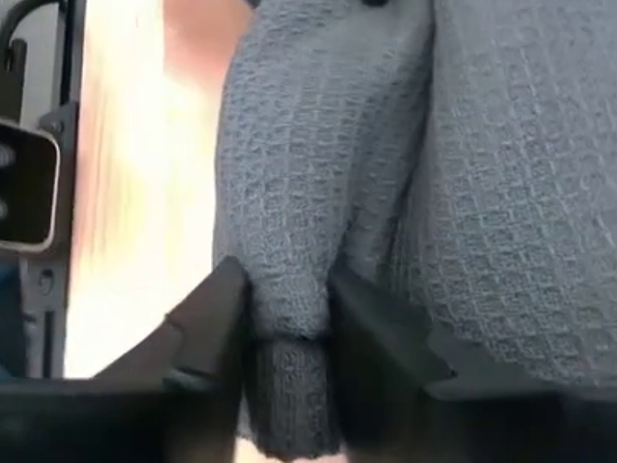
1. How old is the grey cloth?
Can't tell from a photo.
2. To have my jaws aim straight at the point at (542, 141), which way in my camera view: up or down? Answer in JSON.
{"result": "up"}
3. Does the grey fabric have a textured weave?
Yes, a grid-like texture.
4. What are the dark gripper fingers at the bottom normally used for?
They're used for grasping and holding objects.
5. Can you see if the point at (542, 141) is left of the fingertips? Answer in JSON.
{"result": false}
